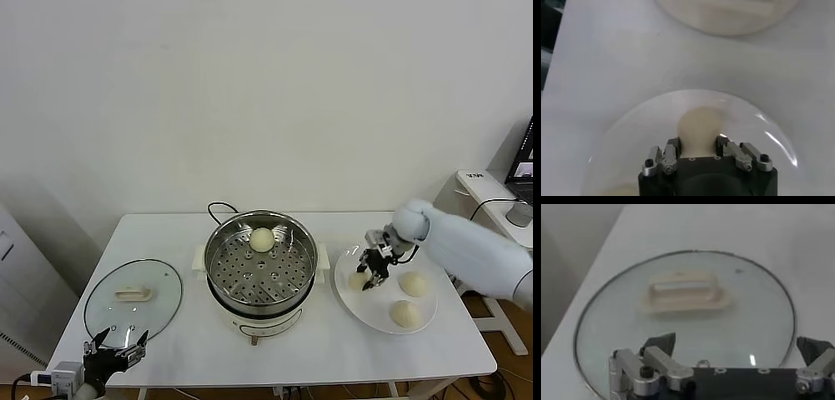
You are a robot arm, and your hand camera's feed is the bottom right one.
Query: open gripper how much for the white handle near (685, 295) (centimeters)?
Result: Width-wise, the white handle near (685, 295) comes in at 5.0 cm.
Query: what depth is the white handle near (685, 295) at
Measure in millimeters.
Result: From the lens, the white handle near (685, 295) is about 376 mm away.
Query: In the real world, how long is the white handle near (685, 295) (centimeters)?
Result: The real-world length of the white handle near (685, 295) comes to approximately 9.6 cm.
